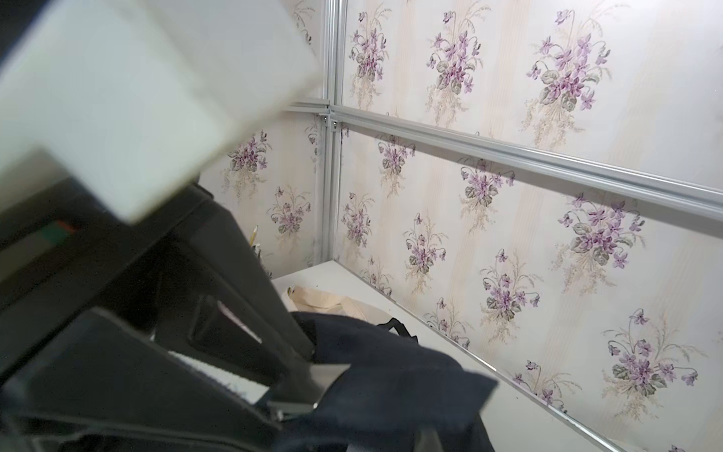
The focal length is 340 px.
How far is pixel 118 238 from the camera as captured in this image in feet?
0.328

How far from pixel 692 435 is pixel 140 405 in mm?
686

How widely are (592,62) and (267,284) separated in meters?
0.559

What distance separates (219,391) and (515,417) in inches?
22.85

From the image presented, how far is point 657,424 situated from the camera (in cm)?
45.5

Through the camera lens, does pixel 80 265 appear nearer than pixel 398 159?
Yes

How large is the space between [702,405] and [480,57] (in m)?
0.614

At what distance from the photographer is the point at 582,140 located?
0.485 m

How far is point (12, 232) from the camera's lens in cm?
9.2

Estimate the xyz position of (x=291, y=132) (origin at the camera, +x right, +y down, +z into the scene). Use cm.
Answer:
(-16.2, -21.1, 85.1)

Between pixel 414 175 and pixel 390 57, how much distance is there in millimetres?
240

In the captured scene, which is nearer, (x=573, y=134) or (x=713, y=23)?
(x=713, y=23)

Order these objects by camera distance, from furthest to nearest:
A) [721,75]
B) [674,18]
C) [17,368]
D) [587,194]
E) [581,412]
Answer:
[581,412] > [587,194] > [674,18] > [721,75] > [17,368]

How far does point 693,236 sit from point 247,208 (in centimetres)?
84.5

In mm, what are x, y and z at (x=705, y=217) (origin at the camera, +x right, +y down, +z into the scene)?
(452, -12, 386)

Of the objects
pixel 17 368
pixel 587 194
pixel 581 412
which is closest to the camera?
pixel 17 368

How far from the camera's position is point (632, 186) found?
0.409m

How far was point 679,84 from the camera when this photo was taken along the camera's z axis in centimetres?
39.0

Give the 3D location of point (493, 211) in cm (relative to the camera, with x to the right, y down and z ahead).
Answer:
(25.6, -2.6, 61.8)

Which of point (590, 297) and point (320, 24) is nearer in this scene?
point (590, 297)

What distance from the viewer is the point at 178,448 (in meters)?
0.112

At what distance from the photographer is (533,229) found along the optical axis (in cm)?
56.4

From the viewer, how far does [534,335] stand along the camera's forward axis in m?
0.586
